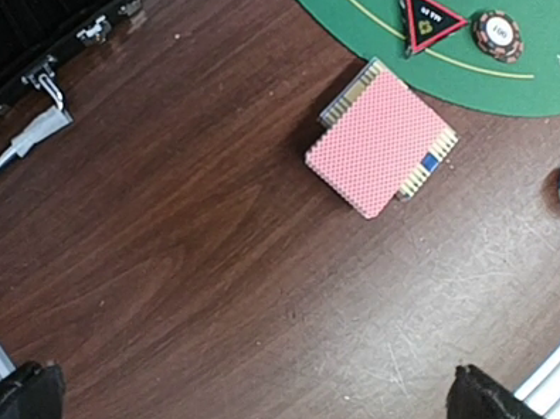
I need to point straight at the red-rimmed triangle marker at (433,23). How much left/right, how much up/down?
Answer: 6.0 inches to the right and 1.3 inches up.
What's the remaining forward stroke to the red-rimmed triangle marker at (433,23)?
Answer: 12.4 inches.
